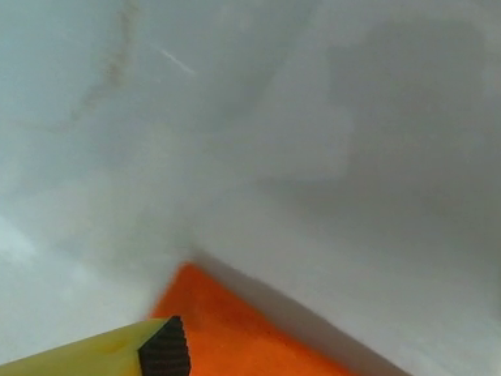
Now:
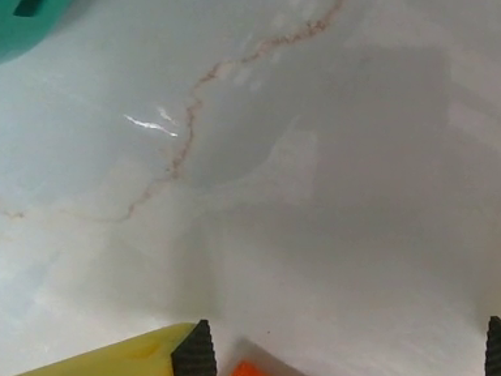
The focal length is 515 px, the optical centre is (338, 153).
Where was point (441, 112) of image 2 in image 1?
[371, 6]
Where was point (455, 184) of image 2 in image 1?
[389, 81]
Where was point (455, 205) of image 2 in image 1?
[389, 103]
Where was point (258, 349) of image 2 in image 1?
[200, 255]
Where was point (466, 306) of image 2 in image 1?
[404, 208]
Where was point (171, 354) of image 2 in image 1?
on the gripper
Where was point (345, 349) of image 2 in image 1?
[284, 254]
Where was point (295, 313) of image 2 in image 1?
[234, 219]
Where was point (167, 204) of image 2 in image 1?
[107, 111]
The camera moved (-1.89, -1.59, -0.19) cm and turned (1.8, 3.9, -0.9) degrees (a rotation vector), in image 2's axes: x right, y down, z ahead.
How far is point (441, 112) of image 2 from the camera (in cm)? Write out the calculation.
Match in image 1: (371, 6)
Lens distortion: small
Without the rotation = (371, 6) rotated by (-1.8, -3.9, 0.9) degrees = (338, 24)
Shift in x = 338 − 441 = -103 px
Pixels from centre = 338 − 338 = 0 px
Depth = (focal length × move right − pixels from centre × move ahead) ÷ shift = (515 × (-1.89) − 0 × (-0.19)) ÷ (-103) = (-973.35 − 0) ÷ (-103) = -973.35 ÷ (-103) = 9.5 cm
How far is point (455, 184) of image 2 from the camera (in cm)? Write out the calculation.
Match in image 1: (389, 81)
Lens distortion: small
Without the rotation = (389, 81) rotated by (-1.8, -3.9, 0.9) degrees = (355, 98)
Shift in x = 355 − 455 = -100 px
Pixels from centre = 355 − 338 = 17 px
Depth = (focal length × move right − pixels from centre × move ahead) ÷ shift = (515 × (-1.89) − 17 × (-0.19)) ÷ (-100) = (-973.35 − (-3.23)) ÷ (-100) = -970.12 ÷ (-100) = 9.7 cm
